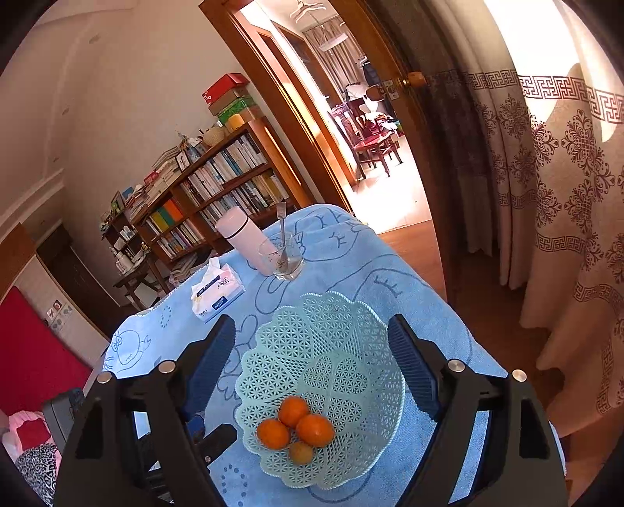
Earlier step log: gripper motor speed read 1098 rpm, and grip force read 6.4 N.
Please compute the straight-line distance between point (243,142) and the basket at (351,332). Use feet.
about 4.3 feet
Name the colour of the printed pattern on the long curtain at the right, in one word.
Brown
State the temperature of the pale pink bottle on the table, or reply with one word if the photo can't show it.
Unknown
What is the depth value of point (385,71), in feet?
about 1.5 feet
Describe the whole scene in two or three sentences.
A table covered with a light blue patterned cloth holds a lacy basket of fruit, a pack of tissues, a pale pink bottle and a glass with a utensil in it. Behind it are a wooden bookcase full of books and an open door leading to a bright room with a wooden chair. A patterned curtain hangs on the right, and black gripper fingers reach in from the bottom of the view.
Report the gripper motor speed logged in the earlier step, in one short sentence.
The gripper motor speed was 1098 rpm.
